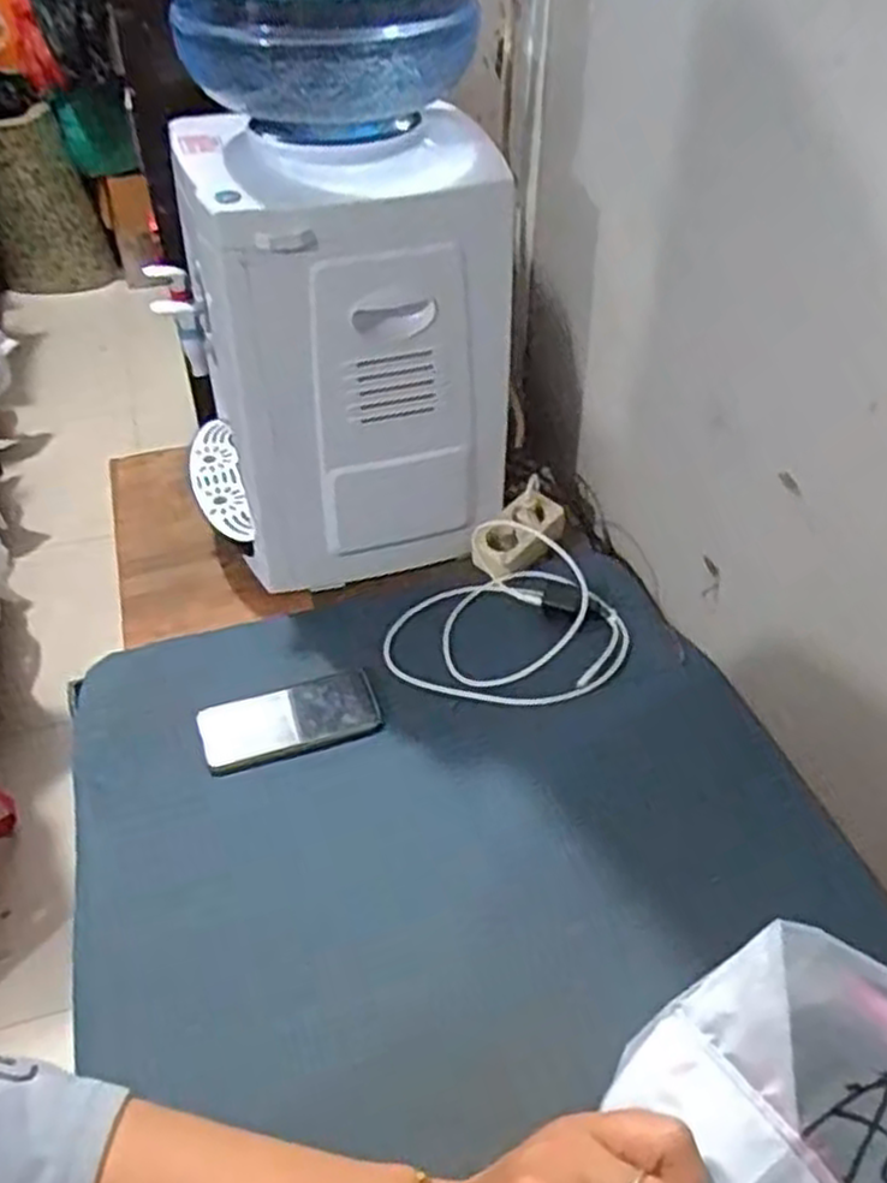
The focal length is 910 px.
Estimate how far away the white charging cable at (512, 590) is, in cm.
93.6
